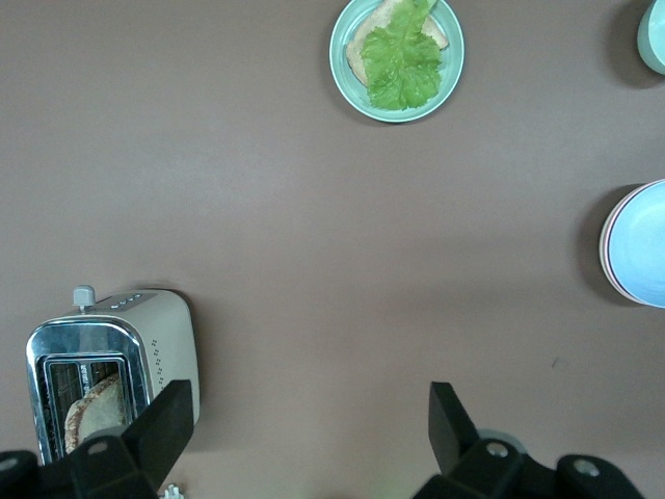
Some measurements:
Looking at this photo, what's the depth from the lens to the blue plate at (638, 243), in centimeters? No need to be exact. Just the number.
63
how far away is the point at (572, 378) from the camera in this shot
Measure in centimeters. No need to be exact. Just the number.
68
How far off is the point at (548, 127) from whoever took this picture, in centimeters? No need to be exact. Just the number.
63
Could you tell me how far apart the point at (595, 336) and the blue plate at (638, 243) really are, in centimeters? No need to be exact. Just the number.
16
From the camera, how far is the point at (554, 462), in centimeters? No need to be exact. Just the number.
70
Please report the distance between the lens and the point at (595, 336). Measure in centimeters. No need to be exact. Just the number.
67
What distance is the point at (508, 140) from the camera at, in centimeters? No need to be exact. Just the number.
63
